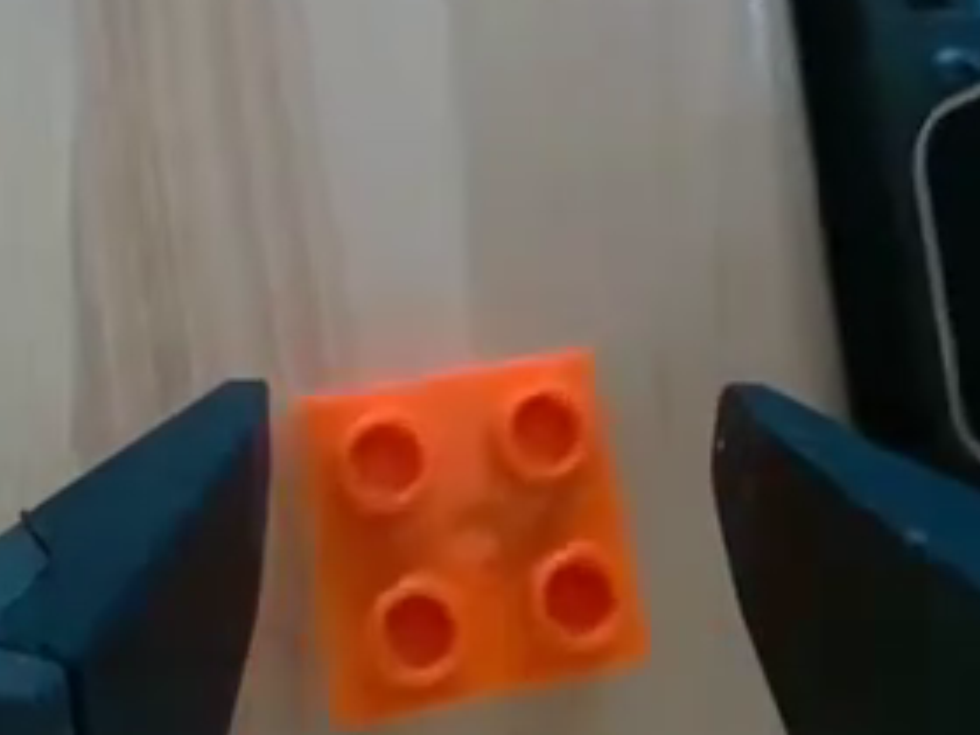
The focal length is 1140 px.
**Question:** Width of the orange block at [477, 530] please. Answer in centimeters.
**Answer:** 3.6cm

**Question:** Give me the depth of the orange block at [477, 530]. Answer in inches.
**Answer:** 4.9in

